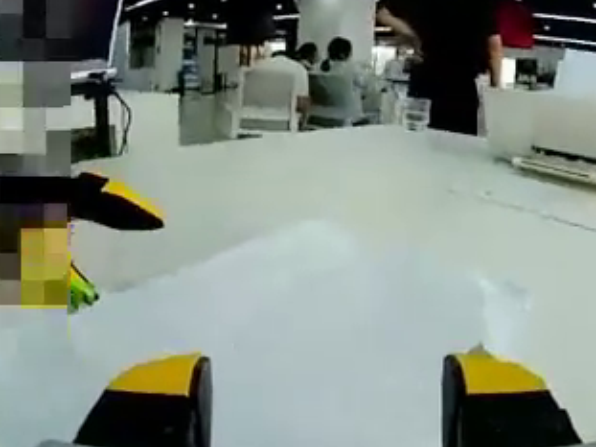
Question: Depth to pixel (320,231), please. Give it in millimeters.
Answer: 376 mm

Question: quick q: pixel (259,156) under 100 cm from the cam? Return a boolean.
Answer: True

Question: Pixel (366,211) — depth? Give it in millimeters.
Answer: 433 mm

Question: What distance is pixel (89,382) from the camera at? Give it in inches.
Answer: 6.8 in

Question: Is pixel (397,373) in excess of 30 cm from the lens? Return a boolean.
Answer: False

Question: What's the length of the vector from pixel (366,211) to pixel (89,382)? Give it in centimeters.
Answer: 33.0 cm

